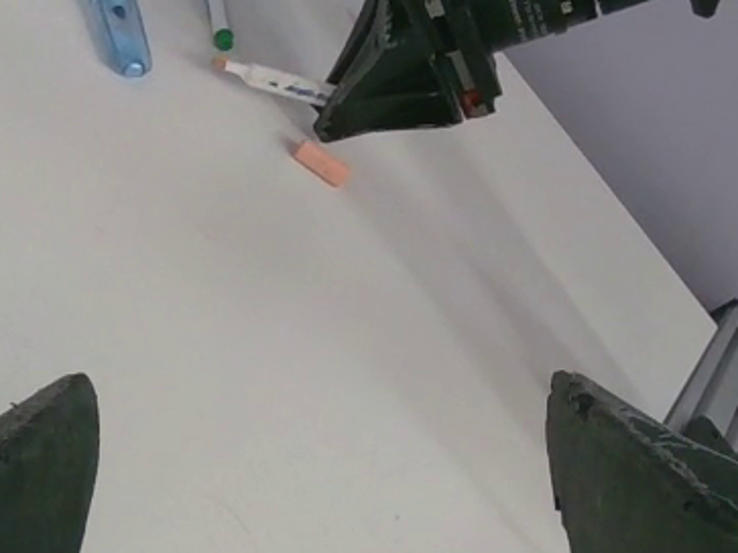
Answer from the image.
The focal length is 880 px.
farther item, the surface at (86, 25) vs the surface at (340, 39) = the surface at (340, 39)
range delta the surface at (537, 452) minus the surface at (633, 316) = -6.6 in
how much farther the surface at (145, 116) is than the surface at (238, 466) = 3.0 in
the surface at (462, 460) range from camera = 16.7 in
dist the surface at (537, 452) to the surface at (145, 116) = 10.4 in
